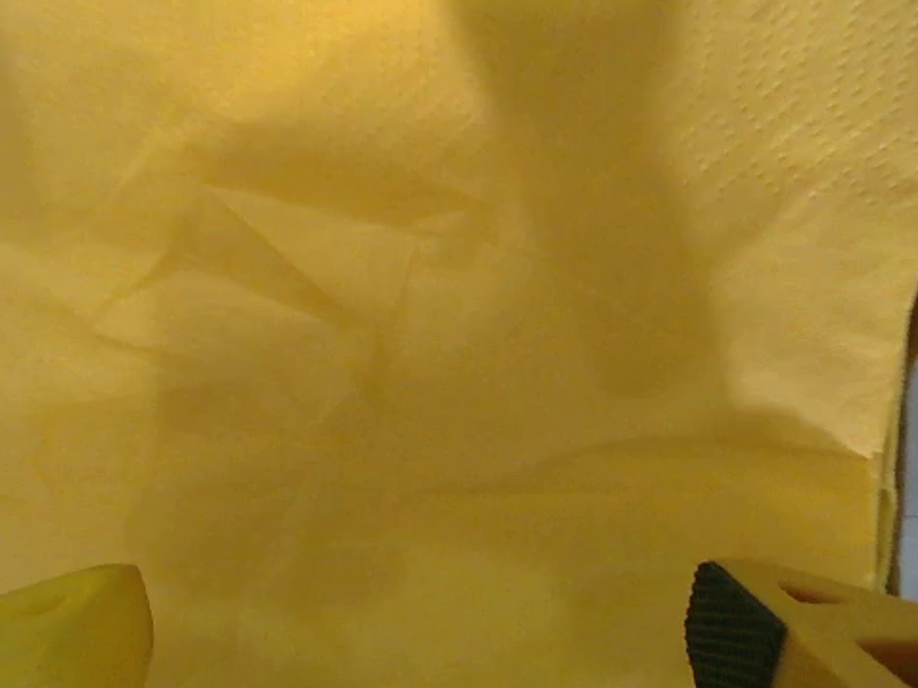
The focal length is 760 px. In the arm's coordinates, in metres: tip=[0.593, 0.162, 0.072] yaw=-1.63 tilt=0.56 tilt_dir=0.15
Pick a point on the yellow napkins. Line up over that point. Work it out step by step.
Yellow napkins: pixel (382, 242)
Spot straight below the gripper: (434, 574)
Offset right in the picture ≈ -0.006 m
Offset up in the picture ≈ 0.048 m
Picture right, in the arm's axes = (cos(yaw), sin(yaw)) = (cos(-1.63), sin(-1.63)) = (-0.059, -0.998)
Picture up, in the arm's axes = (-sin(yaw), cos(yaw)) = (0.998, -0.059)
Move = offset right × picture right + offset up × picture up = -0.006 × (-0.059, -0.998) + 0.048 × (0.998, -0.059) = (0.048, 0.003) m
Target = tip + move = (0.593, 0.162) + (0.048, 0.003) = (0.641, 0.165) m
Length of the move = √(0.048² + 0.003²) = 0.048 m
Lined up before moving (within 0.02 m)? 0.048 ≥ 0.02, so no
